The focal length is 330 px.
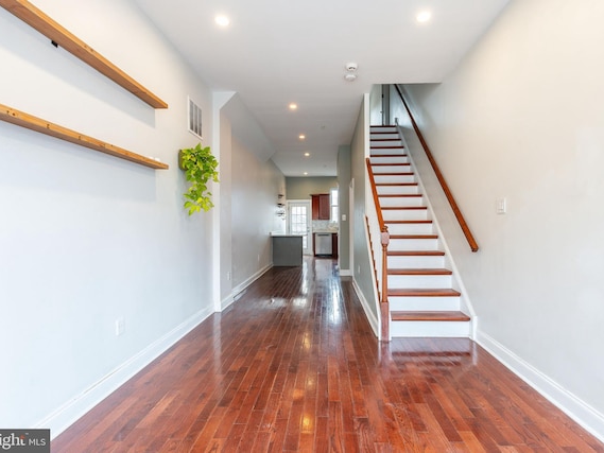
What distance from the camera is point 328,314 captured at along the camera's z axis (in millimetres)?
4044

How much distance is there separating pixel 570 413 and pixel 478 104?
252 cm

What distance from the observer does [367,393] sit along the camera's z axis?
213 cm

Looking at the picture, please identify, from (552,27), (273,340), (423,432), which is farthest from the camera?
(273,340)

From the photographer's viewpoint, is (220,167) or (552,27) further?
(220,167)

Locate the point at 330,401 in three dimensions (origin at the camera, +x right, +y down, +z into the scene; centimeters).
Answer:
(18, 109, 204)

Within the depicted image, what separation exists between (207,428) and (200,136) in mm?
2956

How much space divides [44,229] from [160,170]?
124 cm

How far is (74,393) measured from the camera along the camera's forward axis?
75.5 inches

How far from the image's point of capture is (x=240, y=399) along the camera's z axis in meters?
2.09

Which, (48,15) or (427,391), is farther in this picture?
(427,391)

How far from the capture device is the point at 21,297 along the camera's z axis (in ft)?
5.26

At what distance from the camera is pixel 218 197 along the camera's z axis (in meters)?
4.20

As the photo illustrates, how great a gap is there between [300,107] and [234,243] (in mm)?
2339

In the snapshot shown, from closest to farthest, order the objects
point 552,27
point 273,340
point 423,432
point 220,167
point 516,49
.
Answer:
point 423,432
point 552,27
point 516,49
point 273,340
point 220,167

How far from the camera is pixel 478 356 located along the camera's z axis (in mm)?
2667

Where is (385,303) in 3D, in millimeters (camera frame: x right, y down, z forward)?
(810, 744, 3109)

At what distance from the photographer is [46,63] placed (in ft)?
5.78

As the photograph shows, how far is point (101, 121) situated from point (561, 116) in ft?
9.46

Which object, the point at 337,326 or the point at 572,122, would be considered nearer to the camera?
the point at 572,122

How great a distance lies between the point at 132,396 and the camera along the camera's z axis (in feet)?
7.11

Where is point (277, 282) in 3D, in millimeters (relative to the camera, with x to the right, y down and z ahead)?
(-464, 1091, 6375)

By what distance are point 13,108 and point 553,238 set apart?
3030 mm
